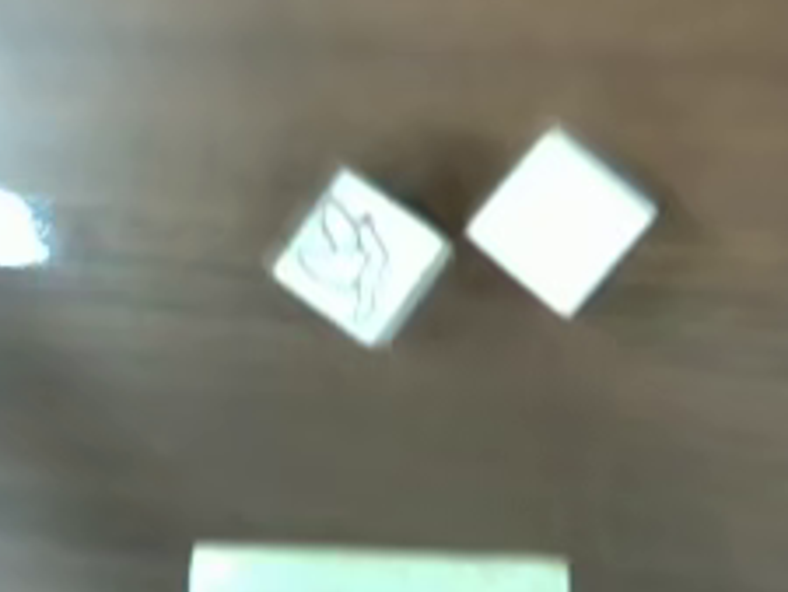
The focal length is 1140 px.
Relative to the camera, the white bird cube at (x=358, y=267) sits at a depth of 27cm.
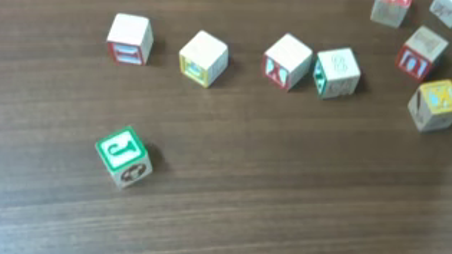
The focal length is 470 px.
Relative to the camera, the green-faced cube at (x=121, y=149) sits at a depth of 35cm.
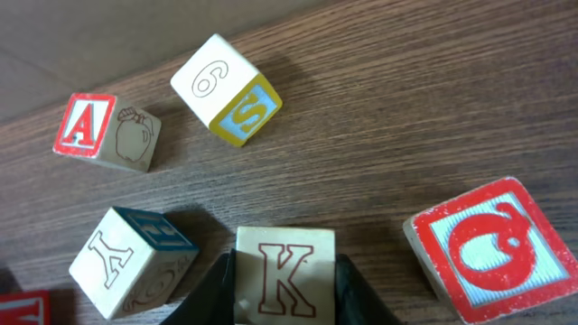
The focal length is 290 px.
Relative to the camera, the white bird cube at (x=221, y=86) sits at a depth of 11cm.
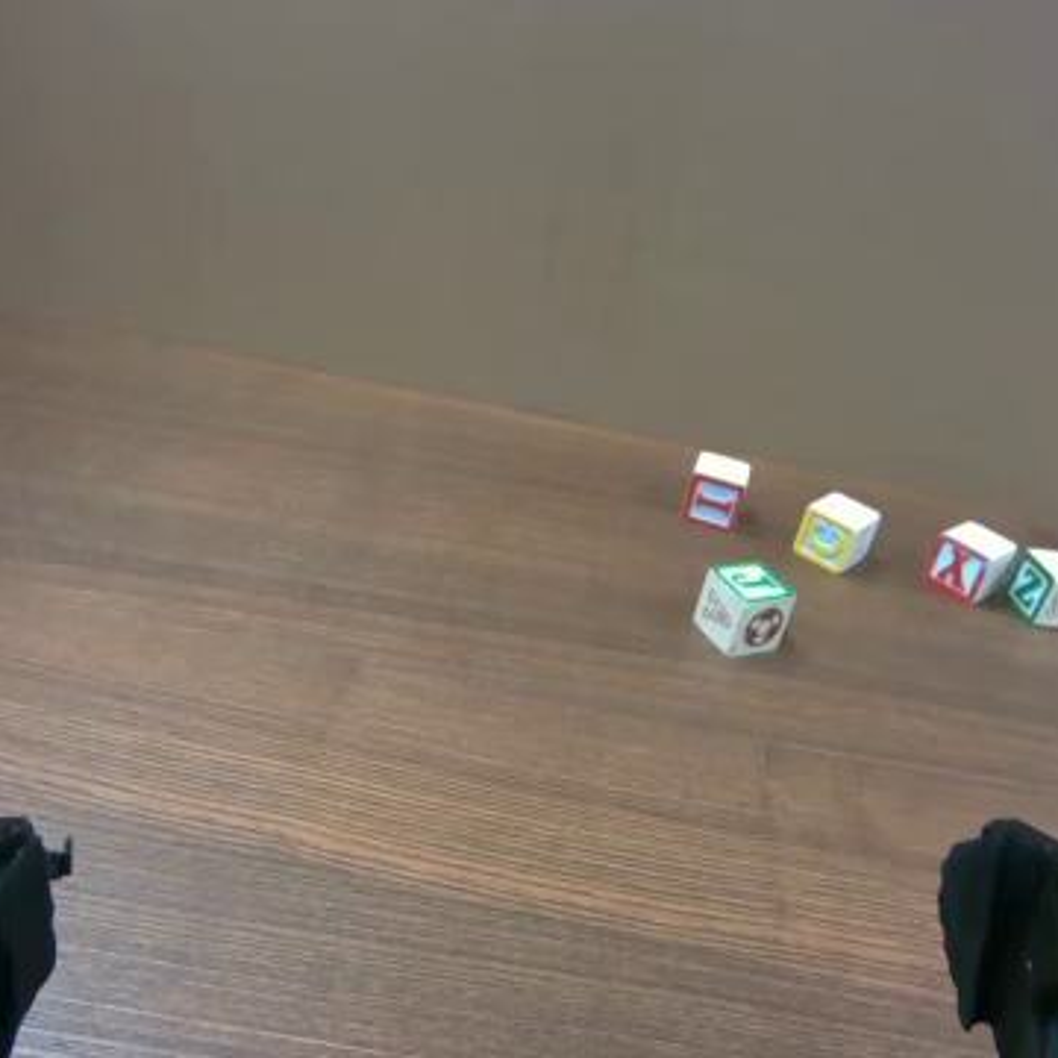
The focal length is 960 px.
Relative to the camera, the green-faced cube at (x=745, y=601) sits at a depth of 41cm.
